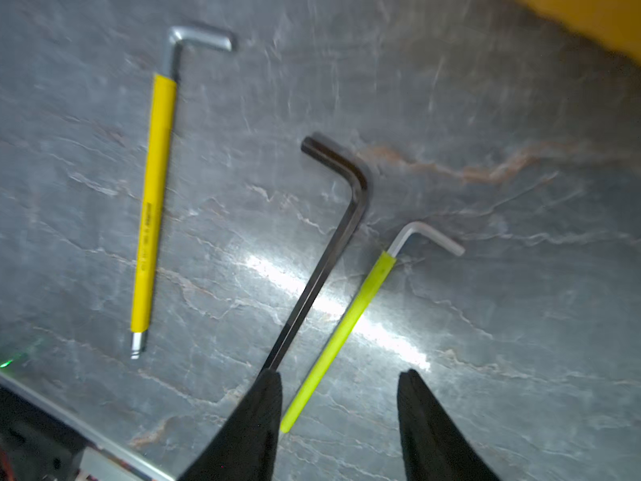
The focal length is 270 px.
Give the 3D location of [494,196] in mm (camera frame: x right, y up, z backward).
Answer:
(85, 20, -127)

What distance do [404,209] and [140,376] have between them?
7.82 inches

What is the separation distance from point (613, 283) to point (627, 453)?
9.1cm

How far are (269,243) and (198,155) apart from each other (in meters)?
0.059

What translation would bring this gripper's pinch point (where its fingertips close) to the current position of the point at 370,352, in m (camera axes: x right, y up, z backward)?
(0.023, -0.010, -0.057)

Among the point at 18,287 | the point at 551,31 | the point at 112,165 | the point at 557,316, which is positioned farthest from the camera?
the point at 18,287

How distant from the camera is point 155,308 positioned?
176 mm

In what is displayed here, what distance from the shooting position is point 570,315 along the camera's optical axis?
0.130 meters

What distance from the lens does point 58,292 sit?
187 mm

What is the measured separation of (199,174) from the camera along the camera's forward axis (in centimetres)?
15.3

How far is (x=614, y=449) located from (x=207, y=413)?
237 millimetres

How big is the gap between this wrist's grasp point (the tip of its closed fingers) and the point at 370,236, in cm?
7.2

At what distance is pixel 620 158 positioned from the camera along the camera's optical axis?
11.4 cm

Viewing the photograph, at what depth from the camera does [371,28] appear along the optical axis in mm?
124

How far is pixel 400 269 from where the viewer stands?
14.1 centimetres

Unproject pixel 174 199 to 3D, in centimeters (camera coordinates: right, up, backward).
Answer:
(-8.2, 2.2, -15.8)

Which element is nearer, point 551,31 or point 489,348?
point 551,31

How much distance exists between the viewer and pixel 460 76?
0.120 metres

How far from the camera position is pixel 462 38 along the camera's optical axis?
117mm

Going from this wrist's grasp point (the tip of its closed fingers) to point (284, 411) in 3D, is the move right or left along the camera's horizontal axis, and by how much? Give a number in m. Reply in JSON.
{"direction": "left", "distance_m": 0.028}

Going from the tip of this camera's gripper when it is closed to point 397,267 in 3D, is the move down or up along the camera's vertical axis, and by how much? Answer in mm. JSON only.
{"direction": "up", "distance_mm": 36}

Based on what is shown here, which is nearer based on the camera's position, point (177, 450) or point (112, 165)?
point (112, 165)

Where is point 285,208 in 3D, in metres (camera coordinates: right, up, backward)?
(-0.018, 0.016, -0.147)

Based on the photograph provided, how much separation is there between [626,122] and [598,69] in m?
0.025

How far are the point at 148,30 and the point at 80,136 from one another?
70 millimetres

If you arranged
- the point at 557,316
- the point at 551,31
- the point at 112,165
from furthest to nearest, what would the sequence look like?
the point at 112,165 > the point at 557,316 > the point at 551,31

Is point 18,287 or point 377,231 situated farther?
point 18,287
